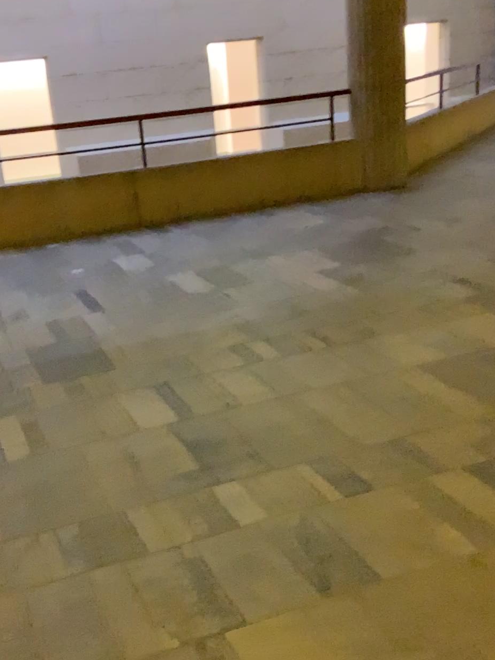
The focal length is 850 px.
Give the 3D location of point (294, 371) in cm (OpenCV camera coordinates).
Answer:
(22, 19, 393)

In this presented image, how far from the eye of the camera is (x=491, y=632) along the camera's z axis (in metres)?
2.09

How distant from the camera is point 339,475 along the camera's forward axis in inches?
115

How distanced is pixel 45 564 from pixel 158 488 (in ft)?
1.76

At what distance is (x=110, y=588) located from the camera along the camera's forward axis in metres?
2.38

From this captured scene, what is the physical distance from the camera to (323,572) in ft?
7.85

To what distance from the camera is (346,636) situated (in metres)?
2.11

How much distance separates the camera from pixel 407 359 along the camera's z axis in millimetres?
3985

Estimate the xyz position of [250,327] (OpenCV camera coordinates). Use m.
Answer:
(0.02, -0.01, 4.61)

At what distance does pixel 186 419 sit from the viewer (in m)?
3.49

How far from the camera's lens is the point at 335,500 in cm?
278

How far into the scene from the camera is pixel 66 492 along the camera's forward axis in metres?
2.96

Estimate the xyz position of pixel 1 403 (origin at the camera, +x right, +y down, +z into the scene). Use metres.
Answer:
(-1.11, 0.33, 3.81)
